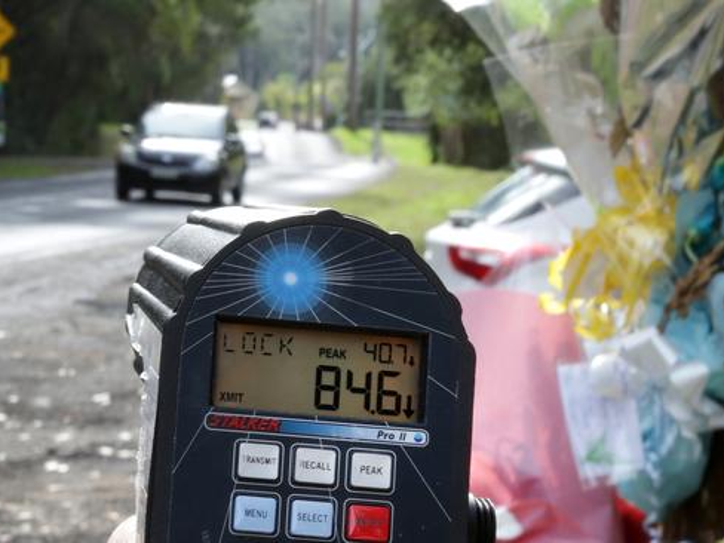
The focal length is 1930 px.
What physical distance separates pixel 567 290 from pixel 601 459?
0.38 meters

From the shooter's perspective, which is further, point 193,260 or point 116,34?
point 116,34

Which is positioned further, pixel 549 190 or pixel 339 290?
pixel 549 190

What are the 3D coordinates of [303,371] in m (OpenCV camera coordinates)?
(-0.05, 0.08, 1.61)

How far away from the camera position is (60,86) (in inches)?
2102

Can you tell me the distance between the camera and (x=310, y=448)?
158cm

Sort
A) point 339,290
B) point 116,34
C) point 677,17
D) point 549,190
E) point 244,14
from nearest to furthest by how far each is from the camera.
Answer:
point 339,290 → point 677,17 → point 549,190 → point 116,34 → point 244,14

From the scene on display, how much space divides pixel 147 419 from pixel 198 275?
163mm

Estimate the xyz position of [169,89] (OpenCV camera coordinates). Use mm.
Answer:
(-6808, -6440, 68459)

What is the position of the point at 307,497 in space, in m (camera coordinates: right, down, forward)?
(-0.04, 0.19, 1.58)

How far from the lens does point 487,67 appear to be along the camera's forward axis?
4.49 meters

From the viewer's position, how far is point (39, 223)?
2282cm

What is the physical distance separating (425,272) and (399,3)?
23904 mm

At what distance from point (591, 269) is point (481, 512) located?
270 centimetres

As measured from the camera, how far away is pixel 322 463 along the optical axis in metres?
1.58

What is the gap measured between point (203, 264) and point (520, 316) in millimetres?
3022

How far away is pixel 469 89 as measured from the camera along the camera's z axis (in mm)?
24681

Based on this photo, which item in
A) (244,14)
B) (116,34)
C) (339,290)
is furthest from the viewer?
(244,14)

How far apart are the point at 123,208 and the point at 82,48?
2556cm

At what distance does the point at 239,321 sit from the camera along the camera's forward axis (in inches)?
62.3

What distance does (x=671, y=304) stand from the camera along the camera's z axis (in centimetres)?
419

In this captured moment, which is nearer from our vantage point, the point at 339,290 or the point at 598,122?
the point at 339,290

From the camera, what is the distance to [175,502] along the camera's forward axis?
5.13ft
